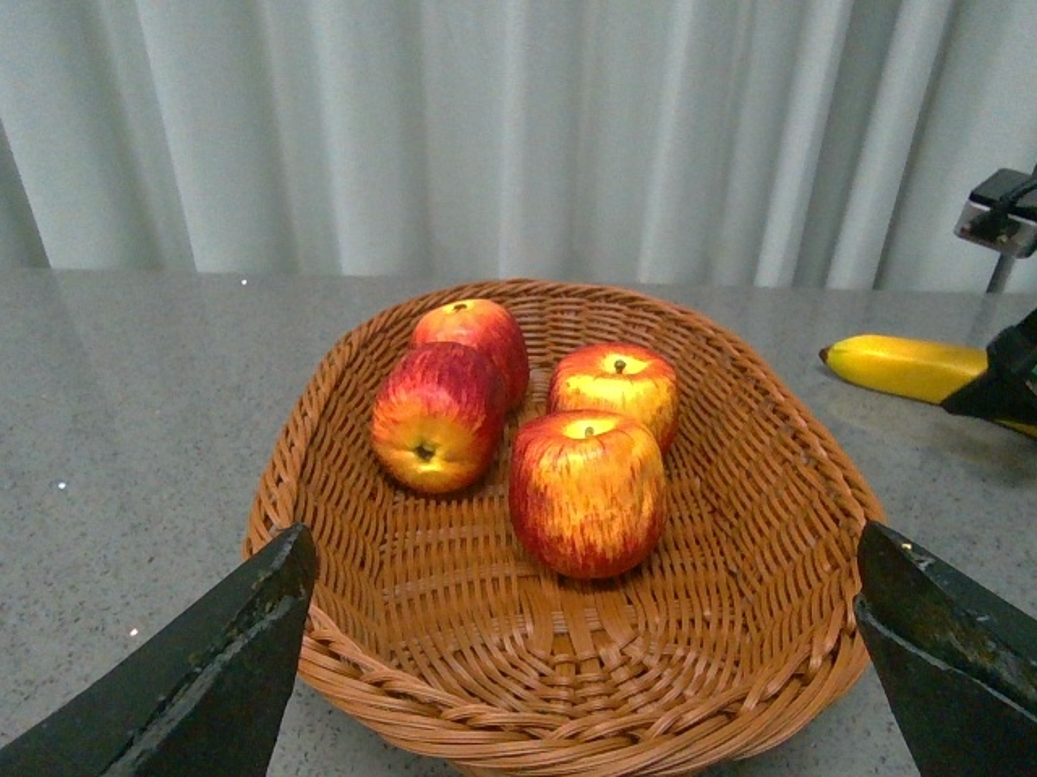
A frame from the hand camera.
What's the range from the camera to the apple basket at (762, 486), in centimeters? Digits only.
29.8
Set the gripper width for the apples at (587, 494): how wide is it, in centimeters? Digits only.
6.5
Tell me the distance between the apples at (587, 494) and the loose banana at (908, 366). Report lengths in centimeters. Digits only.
31.2
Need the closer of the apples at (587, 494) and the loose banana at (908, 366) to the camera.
apples
